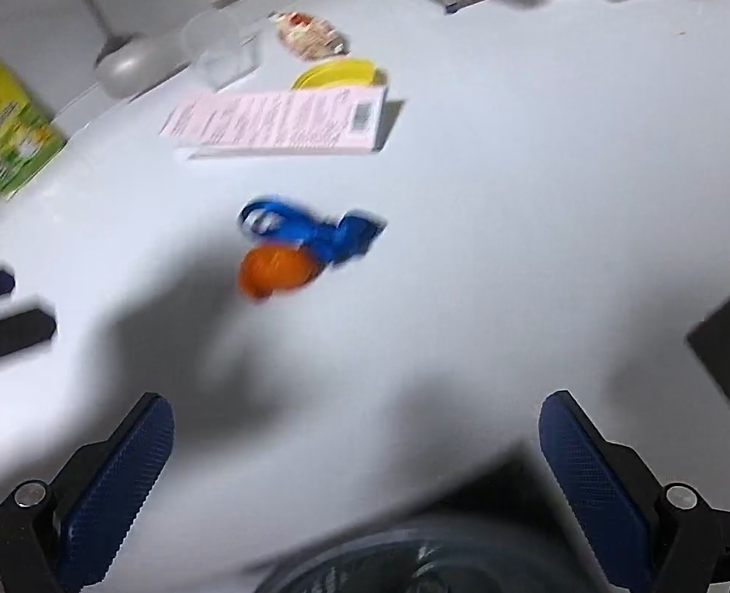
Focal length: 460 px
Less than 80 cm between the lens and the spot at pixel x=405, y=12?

Yes.

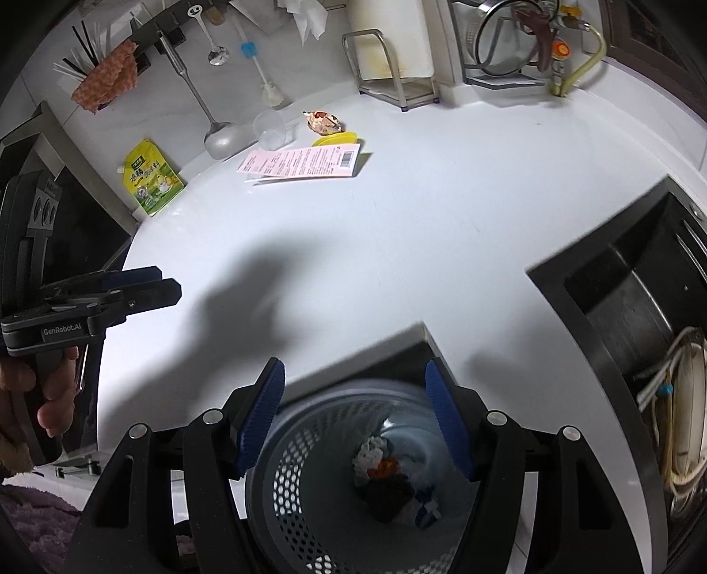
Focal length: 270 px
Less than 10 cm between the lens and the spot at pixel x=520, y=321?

No.

